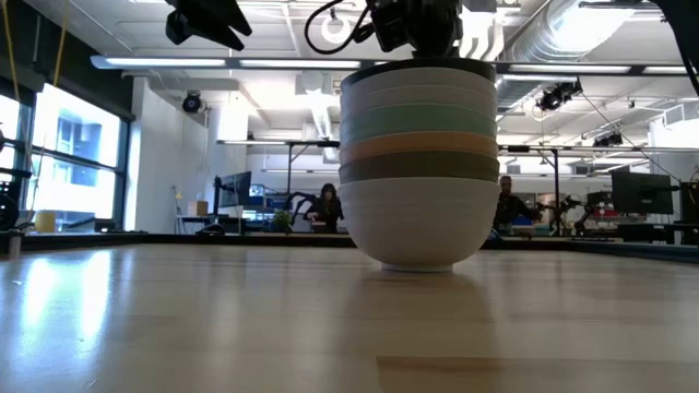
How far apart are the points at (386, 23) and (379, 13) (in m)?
0.014
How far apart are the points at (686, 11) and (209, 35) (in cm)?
57.2
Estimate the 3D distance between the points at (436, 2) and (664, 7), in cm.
27.1
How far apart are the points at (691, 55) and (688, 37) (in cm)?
2.1
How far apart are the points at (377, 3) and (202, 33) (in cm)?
23.4
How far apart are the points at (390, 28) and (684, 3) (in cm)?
32.9
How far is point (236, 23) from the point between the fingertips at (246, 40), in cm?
3.3
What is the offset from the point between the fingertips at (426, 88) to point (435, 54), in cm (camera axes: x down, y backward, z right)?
-4.0, 0.5, 0.9
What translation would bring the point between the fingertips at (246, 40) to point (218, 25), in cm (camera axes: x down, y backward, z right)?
-2.3, -0.5, -3.8
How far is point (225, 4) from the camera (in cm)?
43.8
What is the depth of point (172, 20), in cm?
48.5
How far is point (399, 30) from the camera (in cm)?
47.5
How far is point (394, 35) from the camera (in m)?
0.482
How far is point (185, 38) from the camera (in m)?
0.523
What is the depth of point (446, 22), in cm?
41.0
